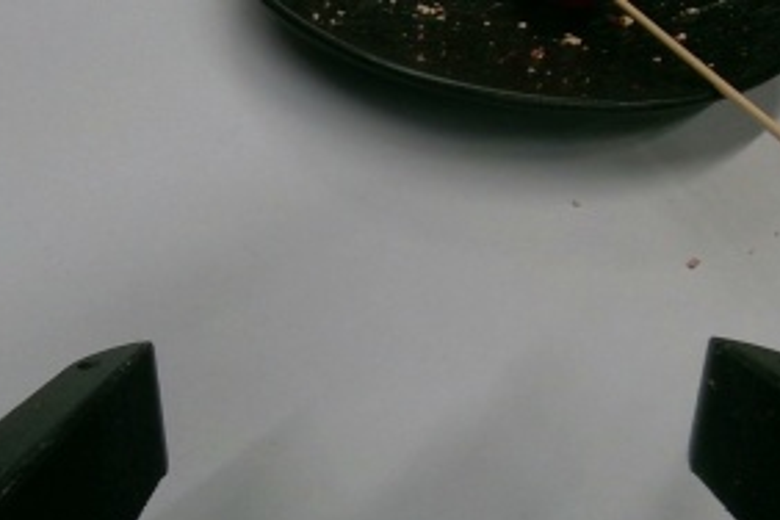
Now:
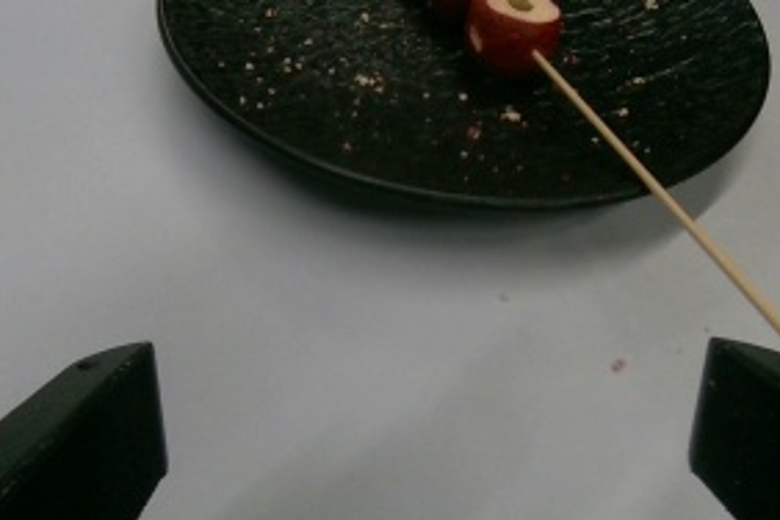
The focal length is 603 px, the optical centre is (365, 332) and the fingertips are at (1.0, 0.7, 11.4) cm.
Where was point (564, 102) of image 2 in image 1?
[621, 30]
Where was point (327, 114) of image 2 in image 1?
[395, 35]
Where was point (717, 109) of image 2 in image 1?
[777, 29]
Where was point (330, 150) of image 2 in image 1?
[402, 59]
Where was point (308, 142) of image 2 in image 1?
[379, 50]
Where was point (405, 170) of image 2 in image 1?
[477, 77]
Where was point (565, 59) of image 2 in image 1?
out of view
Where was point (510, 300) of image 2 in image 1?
[581, 205]
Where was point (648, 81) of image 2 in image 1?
[702, 11]
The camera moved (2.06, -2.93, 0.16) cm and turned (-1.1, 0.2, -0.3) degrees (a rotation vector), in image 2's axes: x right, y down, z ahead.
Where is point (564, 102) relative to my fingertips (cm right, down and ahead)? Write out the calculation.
In image 1: (621, 30)
Lens distortion: small
Without the rotation = (621, 30) rotated by (1.1, -0.2, 0.3) degrees = (623, 17)
Shift in y = 17 - 102 = -85 px
Pixels from centre = 17 - 332 = -315 px
Depth = (focal length * move down - pixels from centre * move ahead) / shift = (603 * (-2.93) - (-315) * 0.16) / (-85) = (-1766.79 - (-50.4)) / (-85) = -1716.39 / (-85) = 20.2 cm
Right of the camera = (x - centre x) * depth / focal length = (564 - 365) * 20.2 / 603 = 6.7 cm
Down from the camera = (y - centre y) * depth / focal length = (102 - 332) * 20.2 / 603 = -7.7 cm
Offset = (right, down, depth) - fingertips = (6.7, -7.7, 20.2) - (1.0, 0.7, 11.4) = (5.7, -8.4, 8.8) cm
Would closing now pinch that exact spot? no
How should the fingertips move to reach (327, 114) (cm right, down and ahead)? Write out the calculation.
In image 1: (395, 35)
Lens distortion: small
Without the rotation = (395, 35) rotated by (1.1, -0.2, 0.3) degrees = (395, 21)
Shift in y = 21 - 114 = -93 px
Pixels from centre = 21 - 332 = -311 px
Depth = (focal length * move down - pixels from centre * move ahead) / shift = (603 * (-2.93) - (-311) * 0.16) / (-93) = (-1766.79 - (-49.76)) / (-93) = -1717.03 / (-93) = 18.5 cm
Right of the camera = (x - centre x) * depth / focal length = (327 - 365) * 18.5 / 603 = -1.2 cm
Down from the camera = (y - centre y) * depth / focal length = (114 - 332) * 18.5 / 603 = -6.7 cm
Offset = (right, down, depth) - fingertips = (-1.2, -6.7, 18.5) - (1.0, 0.7, 11.4) = (-2.2, -7.4, 7.1) cm
Would closing now pinch that exact spot? no
